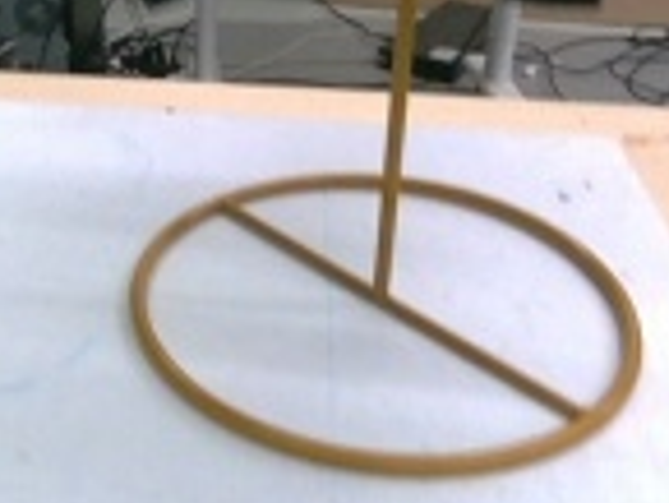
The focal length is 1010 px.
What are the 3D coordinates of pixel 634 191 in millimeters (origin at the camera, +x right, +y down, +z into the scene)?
(115, -25, 413)

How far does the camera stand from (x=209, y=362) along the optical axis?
29.7 cm

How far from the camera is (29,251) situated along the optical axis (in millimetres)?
338

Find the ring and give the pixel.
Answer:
[385,325]

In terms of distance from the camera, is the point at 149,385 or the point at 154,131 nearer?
the point at 149,385

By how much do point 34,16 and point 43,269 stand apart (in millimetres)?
1471

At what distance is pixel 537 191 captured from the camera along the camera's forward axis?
0.406m

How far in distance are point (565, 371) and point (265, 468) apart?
97mm

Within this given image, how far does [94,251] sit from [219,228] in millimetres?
46

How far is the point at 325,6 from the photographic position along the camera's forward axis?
8.493 ft

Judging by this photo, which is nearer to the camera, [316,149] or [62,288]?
[62,288]

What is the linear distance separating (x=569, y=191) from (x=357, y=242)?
0.097 m

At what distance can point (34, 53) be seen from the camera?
5.600 feet

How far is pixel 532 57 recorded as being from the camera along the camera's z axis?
235.8 cm

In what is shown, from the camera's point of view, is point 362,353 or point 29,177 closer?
point 362,353

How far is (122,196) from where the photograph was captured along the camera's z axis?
14.85 inches

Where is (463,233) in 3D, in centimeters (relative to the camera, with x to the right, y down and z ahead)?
(4.4, -0.8, 37.3)

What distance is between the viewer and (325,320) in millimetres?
320
